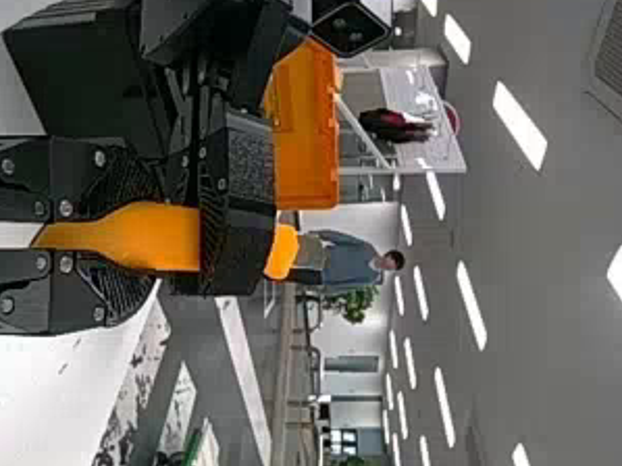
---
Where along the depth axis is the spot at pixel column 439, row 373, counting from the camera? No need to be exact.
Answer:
About 7.7m.
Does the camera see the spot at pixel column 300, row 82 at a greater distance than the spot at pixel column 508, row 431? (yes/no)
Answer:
no
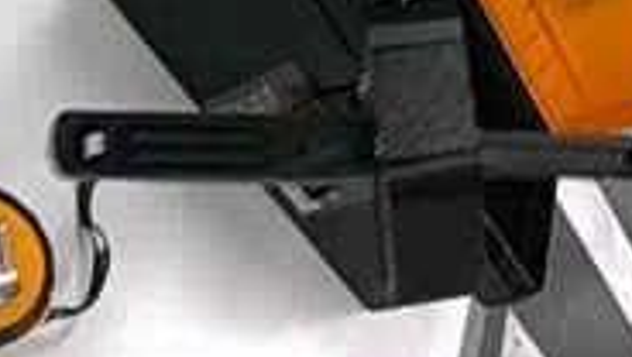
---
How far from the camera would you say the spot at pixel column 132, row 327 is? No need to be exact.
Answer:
The camera is 0.4m from the spot at pixel column 132, row 327.
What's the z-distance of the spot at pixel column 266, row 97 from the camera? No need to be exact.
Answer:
The camera is 0.5m from the spot at pixel column 266, row 97.
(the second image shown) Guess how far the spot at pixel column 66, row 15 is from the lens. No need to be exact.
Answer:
Somewhere near 0.5m.
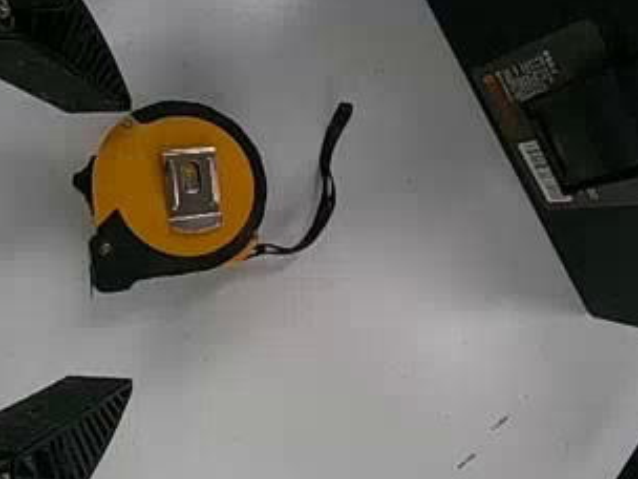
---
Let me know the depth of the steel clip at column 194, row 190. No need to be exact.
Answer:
The camera is 0.2m from the steel clip at column 194, row 190.
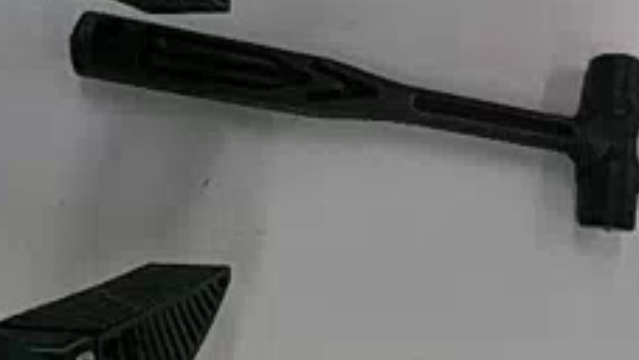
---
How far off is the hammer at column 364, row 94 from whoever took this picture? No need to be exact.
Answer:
Depth: 0.2m.
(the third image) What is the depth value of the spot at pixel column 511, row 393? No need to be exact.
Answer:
Looks like 0.3m.
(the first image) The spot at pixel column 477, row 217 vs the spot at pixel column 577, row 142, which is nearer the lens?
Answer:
Going with the spot at pixel column 577, row 142.
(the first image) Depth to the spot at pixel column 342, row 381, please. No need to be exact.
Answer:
Maybe 11.7m.
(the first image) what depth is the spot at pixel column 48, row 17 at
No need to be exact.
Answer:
0.4m from the camera.
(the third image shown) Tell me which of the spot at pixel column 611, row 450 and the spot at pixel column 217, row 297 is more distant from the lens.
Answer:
The spot at pixel column 611, row 450 is the farther one.
